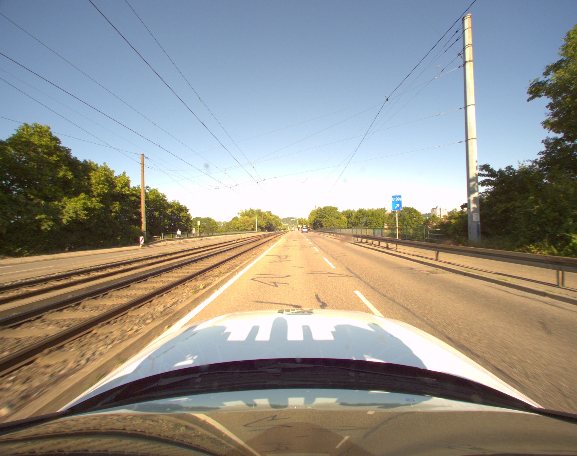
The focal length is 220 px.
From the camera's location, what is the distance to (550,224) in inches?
323

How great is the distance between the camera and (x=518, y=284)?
510cm

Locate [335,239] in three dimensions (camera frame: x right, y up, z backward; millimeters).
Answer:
(5137, -1463, -25599)

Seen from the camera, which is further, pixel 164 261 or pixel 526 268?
pixel 164 261

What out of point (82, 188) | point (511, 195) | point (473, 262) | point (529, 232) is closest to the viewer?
point (473, 262)

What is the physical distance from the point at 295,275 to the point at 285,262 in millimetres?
2886

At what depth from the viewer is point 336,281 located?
6.17 meters

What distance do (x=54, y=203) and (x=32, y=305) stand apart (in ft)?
68.0

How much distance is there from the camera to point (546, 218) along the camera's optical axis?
8.26 m

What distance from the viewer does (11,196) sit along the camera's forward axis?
54.9ft

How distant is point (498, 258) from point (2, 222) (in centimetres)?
2683

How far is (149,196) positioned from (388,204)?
3455 cm

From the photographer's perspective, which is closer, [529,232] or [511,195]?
[529,232]

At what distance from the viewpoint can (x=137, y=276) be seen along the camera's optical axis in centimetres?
696

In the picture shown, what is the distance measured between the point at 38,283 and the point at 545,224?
17.6 m

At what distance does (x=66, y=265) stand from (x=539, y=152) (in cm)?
2464

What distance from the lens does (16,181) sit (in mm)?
19441

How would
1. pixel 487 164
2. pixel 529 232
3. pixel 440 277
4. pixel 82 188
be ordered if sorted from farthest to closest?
pixel 82 188 > pixel 487 164 > pixel 529 232 > pixel 440 277

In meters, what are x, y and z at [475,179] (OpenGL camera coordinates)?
(9.90, 2.53, -11.67)

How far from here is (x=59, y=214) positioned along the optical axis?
17.7 meters

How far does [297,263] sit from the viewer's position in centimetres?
934

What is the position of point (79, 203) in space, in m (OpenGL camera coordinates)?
(-18.34, 1.97, -18.56)

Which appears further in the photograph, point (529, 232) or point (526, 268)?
point (529, 232)
